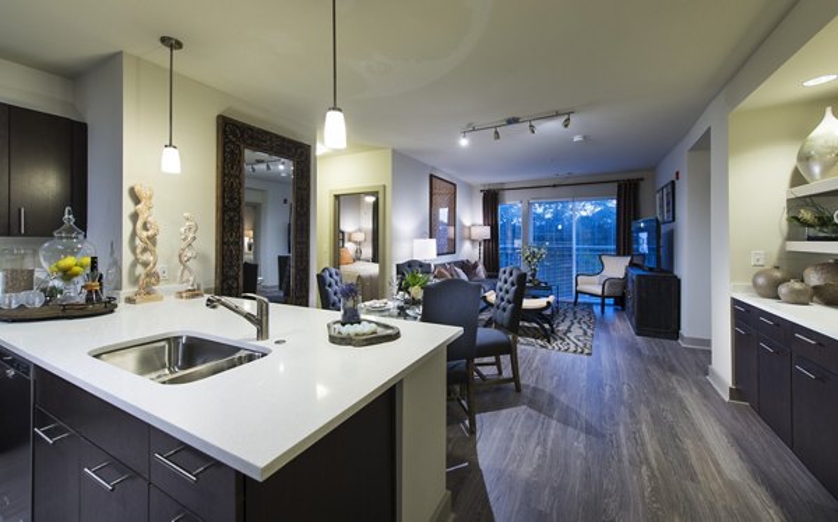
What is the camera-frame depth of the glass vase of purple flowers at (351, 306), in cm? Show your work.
Edge pixels: (350, 283), (350, 324)
Real size across the view ≈ 18.5 cm
Apparent size = 324 − 283 = 41 px
Focal length ≈ 360 px
Distance = focal length × real size ÷ apparent size = 360 × 18.5 ÷ 41 = 162.4 cm
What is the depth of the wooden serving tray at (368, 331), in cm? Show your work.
Edge pixels: (328, 334), (400, 332)
Real size across the view ≈ 29.4 cm
Apparent size = √((400 − 328)² + (334 − 332)²) = 72 px
Distance = focal length × real size ÷ apparent size = 360 × 29.4 ÷ 72 = 147.0 cm
